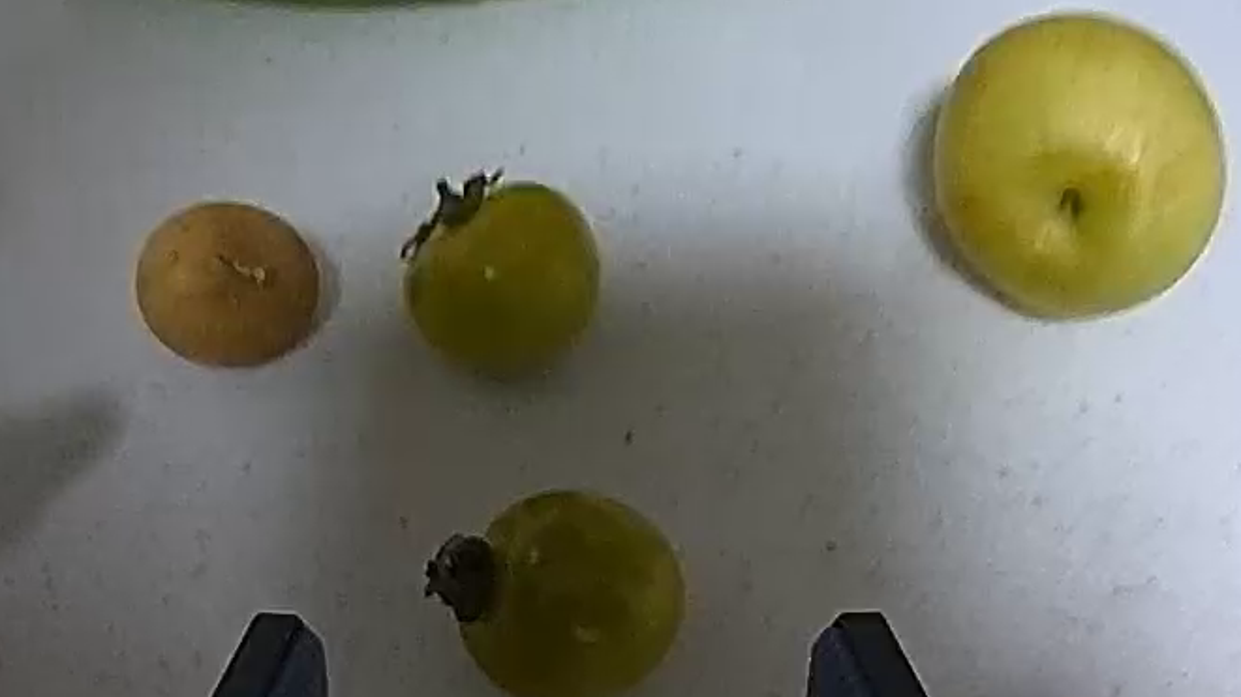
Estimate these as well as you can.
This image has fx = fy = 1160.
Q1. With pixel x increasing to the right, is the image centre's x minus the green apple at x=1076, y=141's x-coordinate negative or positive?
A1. Negative.

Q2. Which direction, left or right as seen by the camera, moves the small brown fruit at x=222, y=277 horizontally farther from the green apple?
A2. Left.

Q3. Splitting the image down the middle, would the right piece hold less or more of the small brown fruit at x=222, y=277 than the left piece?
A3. Less.

